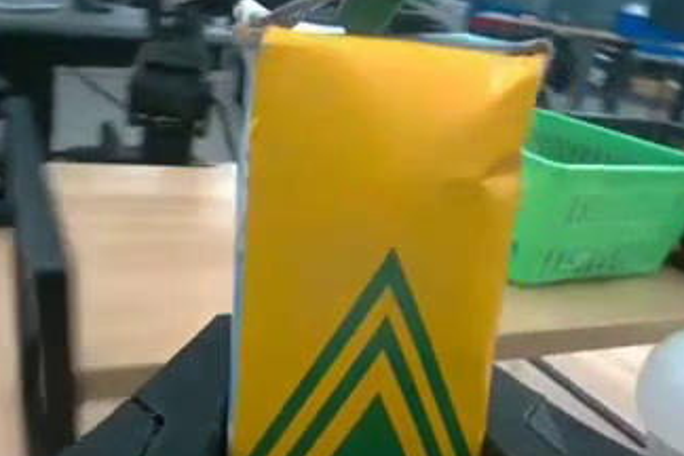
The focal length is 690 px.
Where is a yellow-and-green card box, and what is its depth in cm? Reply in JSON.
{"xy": [370, 296], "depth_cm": 6.6}
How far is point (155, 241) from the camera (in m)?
0.291
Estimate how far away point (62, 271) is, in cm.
17.9
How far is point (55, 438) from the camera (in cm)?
19.6
